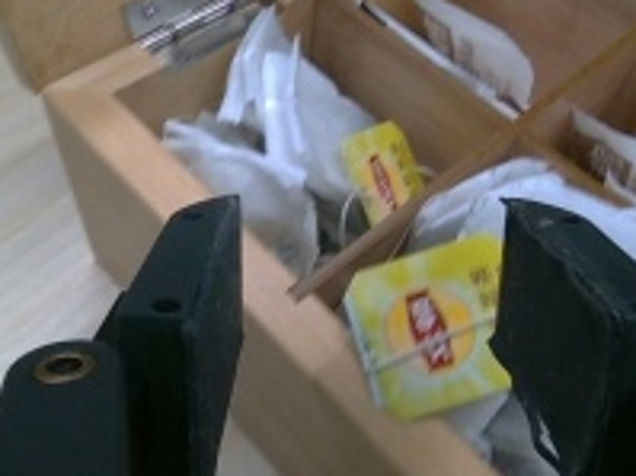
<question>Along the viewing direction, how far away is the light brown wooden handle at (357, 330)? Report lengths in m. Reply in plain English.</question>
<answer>I'd need a view that shows the light brown wooden handle, and this one doesn't.</answer>
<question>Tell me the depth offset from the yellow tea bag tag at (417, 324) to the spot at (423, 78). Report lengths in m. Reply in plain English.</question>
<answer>The camera's distance to the spot at (423, 78) is greater than its distance to the yellow tea bag tag at (417, 324) by 0.053 m.</answer>
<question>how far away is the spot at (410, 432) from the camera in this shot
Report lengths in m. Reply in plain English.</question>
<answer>The spot at (410, 432) appears at a camera distance of 0.122 m.</answer>
